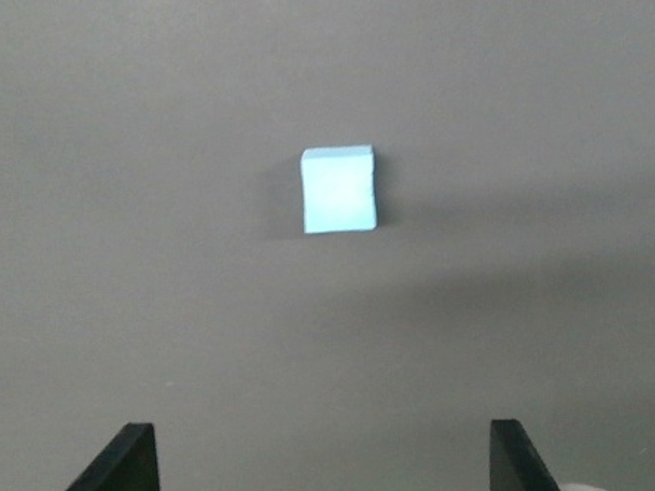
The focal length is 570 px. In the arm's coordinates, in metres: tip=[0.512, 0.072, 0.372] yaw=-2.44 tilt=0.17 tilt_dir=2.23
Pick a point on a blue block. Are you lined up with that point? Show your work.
Blue block: pixel (338, 190)
Where the gripper would land: (350, 218)
Gap right in the picture ≈ -0.010 m
Gap up in the picture ≈ 0.024 m
Picture right, in the arm's axes = (cos(yaw), sin(yaw)) = (cos(-2.44), sin(-2.44)) = (-0.764, -0.645)
Picture up, in the arm's axes = (-sin(yaw), cos(yaw)) = (0.645, -0.764)
Move = gap right × picture right + gap up × picture up = -0.010 × (-0.764, -0.645) + 0.024 × (0.645, -0.764) = (0.023, -0.012) m
Target = tip + move = (0.512, 0.072) + (0.023, -0.012) = (0.535, 0.060) m
Distance to move = √(0.023² + (-0.012)²) = 0.026 m
Lined up (within 0.02 m)? 0.026 ≥ 0.02, so no
